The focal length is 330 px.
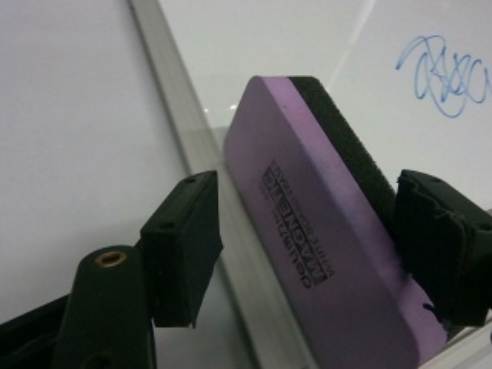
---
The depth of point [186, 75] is 20 cm.
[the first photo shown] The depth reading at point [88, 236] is 14 cm.
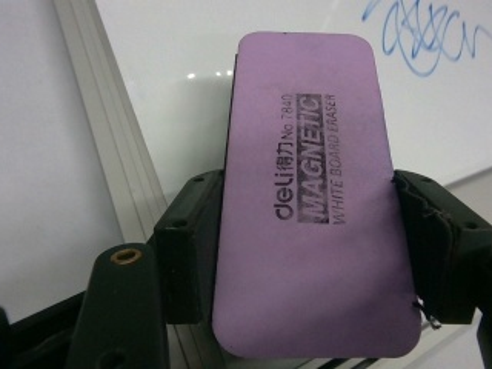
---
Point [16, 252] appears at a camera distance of 12 cm.
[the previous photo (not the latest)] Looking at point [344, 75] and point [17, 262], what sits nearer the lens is point [17, 262].
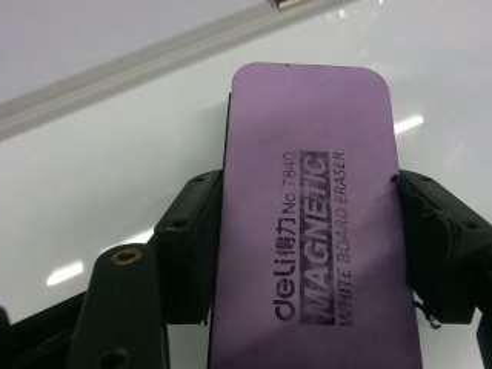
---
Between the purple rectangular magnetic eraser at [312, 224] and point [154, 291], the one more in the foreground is point [154, 291].
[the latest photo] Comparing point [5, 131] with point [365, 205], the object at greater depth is point [5, 131].
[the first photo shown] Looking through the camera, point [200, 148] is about 17 cm away.
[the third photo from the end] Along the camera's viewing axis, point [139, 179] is 16 cm out.
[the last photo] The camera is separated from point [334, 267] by 8 cm.
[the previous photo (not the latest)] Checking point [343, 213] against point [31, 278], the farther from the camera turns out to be point [31, 278].
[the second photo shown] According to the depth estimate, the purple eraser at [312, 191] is 9 cm from the camera.
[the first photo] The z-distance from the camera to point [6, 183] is 15 cm.
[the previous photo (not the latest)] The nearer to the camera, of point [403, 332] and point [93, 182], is point [403, 332].
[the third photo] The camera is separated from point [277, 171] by 9 cm.
